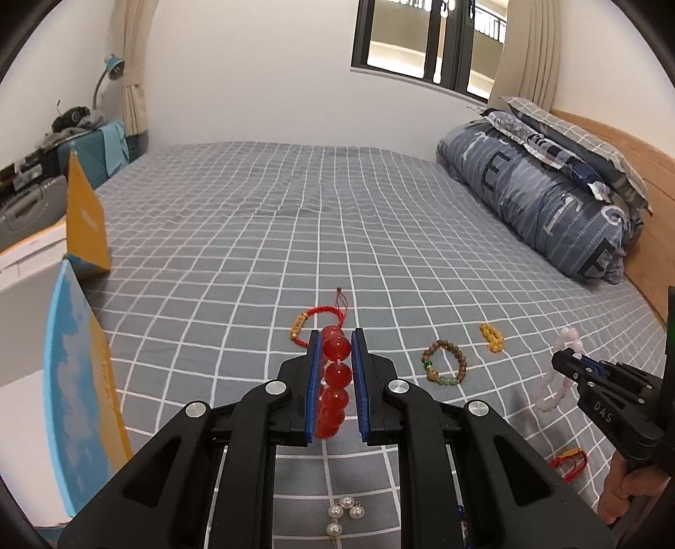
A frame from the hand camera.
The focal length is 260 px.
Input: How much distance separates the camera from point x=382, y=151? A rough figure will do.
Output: 106 cm
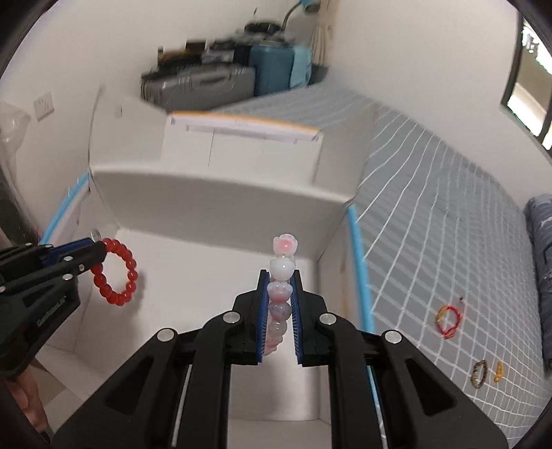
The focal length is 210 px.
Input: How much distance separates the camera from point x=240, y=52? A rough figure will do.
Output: 71 cm
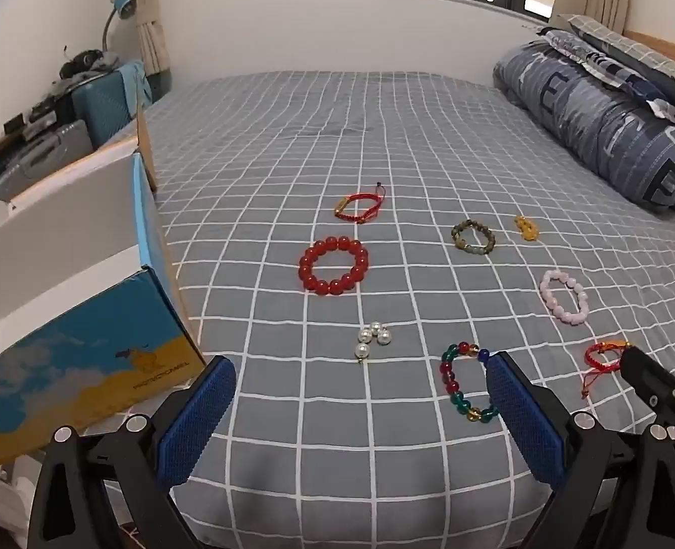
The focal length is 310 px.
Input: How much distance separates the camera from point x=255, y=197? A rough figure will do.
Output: 43 cm
